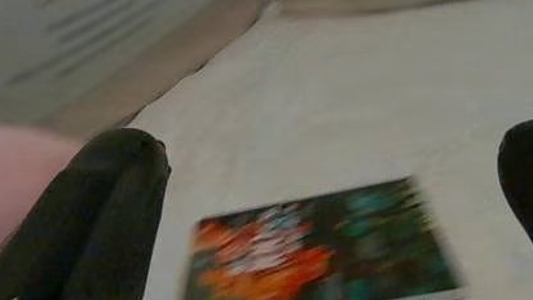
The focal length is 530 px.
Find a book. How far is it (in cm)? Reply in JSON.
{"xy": [317, 255], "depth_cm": 41.0}
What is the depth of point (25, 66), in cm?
68.2
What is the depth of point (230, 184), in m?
0.553
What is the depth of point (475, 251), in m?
0.392
